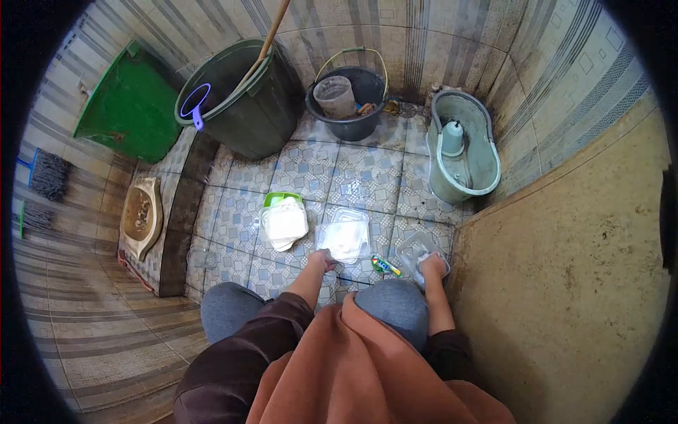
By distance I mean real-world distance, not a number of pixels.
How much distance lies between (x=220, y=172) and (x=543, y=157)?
1190 mm

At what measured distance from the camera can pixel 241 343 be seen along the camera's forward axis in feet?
0.674

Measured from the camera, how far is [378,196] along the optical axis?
2.510 feet

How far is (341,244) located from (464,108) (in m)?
0.677

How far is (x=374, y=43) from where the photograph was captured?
54.5 centimetres

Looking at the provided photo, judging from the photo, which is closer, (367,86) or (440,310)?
(440,310)

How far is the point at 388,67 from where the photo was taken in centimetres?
64.9

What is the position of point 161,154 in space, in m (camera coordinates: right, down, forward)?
(-0.944, -0.329, 0.782)

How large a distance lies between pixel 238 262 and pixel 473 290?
829 millimetres

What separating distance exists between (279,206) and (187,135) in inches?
24.84

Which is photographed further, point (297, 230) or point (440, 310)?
point (297, 230)

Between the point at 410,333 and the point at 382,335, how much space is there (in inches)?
2.71

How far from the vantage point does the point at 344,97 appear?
0.651 metres

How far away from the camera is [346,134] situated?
2.645 feet

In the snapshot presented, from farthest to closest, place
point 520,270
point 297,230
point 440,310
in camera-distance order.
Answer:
point 297,230, point 440,310, point 520,270

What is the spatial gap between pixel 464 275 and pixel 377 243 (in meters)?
0.321

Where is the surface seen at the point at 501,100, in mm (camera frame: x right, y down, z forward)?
(520, -391, 499)

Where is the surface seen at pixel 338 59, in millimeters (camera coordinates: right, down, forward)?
(-24, -600, 656)

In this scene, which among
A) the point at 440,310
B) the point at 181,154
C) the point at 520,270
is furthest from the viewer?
the point at 181,154

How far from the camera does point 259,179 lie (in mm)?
863

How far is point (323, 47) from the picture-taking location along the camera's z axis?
1.962 feet

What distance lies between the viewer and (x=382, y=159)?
0.791 m

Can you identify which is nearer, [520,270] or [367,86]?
[520,270]
